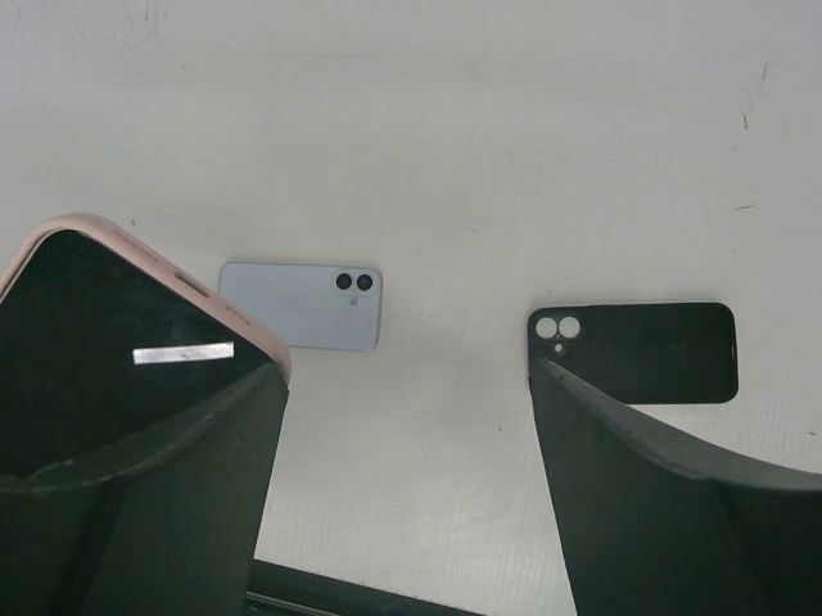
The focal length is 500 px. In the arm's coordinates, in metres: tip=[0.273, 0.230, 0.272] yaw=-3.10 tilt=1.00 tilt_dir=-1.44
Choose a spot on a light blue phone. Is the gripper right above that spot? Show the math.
Light blue phone: pixel (302, 307)
Where the gripper would land: (460, 371)
Offset right in the image ≈ -0.132 m
Offset up in the image ≈ 0.056 m
Image right, in the arm's axes = (cos(yaw), sin(yaw)) = (cos(-3.10), sin(-3.10)) = (-0.999, -0.042)
Image up, in the arm's axes = (-sin(yaw), cos(yaw)) = (0.042, -0.999)
Move = offset right × image right + offset up × image up = -0.132 × (-0.999, -0.042) + 0.056 × (0.042, -0.999) = (0.134, -0.050) m
New position = tip + move = (0.273, 0.230) + (0.134, -0.050) = (0.407, 0.180) m
Length of the move = √(0.134² + (-0.050)²) = 0.143 m
Lined up (within 0.02 m)? 0.143 ≥ 0.02, so no
